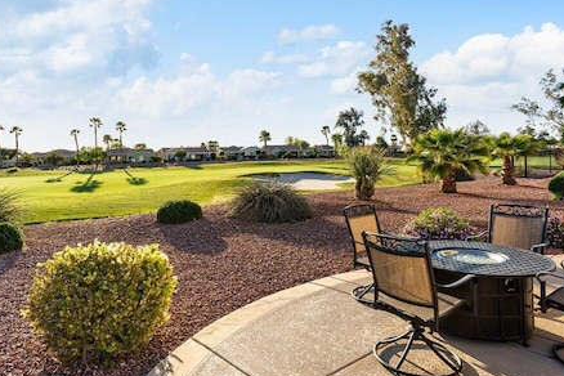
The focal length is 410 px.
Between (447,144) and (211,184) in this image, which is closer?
(447,144)

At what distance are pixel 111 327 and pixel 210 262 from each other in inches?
130

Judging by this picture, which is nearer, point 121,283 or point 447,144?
point 121,283

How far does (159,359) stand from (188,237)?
4.68 metres

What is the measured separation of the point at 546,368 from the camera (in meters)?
3.46

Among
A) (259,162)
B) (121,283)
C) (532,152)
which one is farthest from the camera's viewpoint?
(259,162)

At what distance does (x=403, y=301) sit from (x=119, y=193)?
1615cm

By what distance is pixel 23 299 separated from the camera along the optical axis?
16.5 ft

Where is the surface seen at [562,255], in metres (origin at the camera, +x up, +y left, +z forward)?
(-1.08, -4.52, 7.03)

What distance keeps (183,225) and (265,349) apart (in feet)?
19.1

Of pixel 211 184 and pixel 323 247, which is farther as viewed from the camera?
pixel 211 184

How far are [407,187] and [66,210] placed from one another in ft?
43.7

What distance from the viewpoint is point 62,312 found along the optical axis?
3.25 meters

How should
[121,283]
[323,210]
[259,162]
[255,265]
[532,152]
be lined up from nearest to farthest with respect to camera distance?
[121,283] < [255,265] < [323,210] < [532,152] < [259,162]

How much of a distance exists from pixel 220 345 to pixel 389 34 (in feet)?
119

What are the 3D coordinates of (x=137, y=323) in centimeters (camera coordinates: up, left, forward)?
(-118, 127, 354)

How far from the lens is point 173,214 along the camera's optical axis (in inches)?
367

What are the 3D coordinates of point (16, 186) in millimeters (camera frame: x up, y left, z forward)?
(108, 15291, 22250)

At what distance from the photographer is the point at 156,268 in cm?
378

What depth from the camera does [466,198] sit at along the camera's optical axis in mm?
13737

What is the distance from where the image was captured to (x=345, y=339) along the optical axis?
3.93m

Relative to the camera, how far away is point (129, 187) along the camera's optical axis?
71.0ft

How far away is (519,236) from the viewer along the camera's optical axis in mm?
5321
